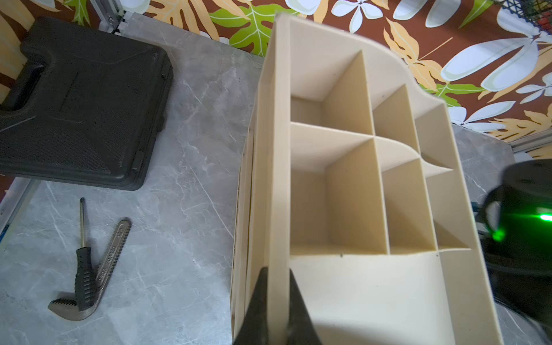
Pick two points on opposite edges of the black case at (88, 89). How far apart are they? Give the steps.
True span ≈ 23.0 cm
Endpoints: (64, 181), (104, 32)
Span in the image = √((104 − 64)² + (181 − 32)²) = 154 px
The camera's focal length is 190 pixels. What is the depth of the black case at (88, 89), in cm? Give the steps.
Distance = focal length × true span ÷ span in the image = 190 × 23.0 ÷ 154 = 28.4 cm
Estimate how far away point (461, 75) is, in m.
0.461
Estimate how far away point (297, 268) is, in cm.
13.9
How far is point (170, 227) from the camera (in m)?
0.316
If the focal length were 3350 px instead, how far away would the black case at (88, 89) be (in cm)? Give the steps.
Distance = focal length × true span ÷ span in the image = 3350 × 23.0 ÷ 154 = 500.3 cm
